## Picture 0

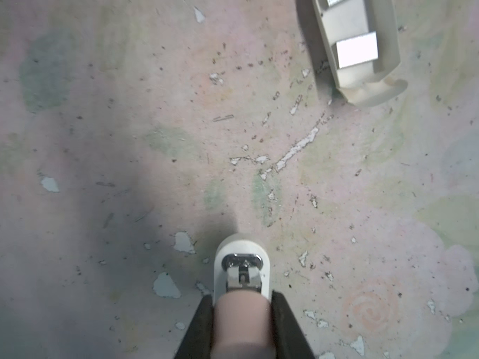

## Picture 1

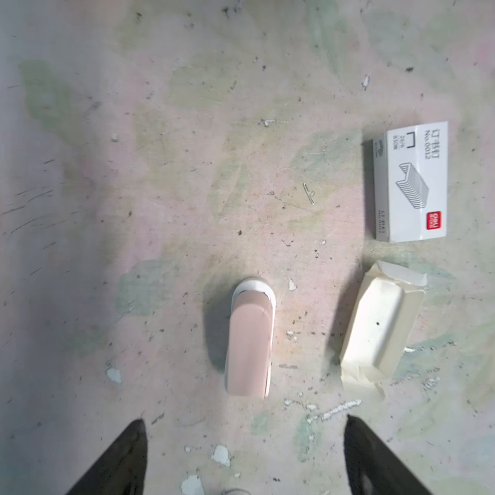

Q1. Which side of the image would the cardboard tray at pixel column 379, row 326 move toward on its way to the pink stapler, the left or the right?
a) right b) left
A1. b

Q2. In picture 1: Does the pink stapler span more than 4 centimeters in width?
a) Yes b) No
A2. b

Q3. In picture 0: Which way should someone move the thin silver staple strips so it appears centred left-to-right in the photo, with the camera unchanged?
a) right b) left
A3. b

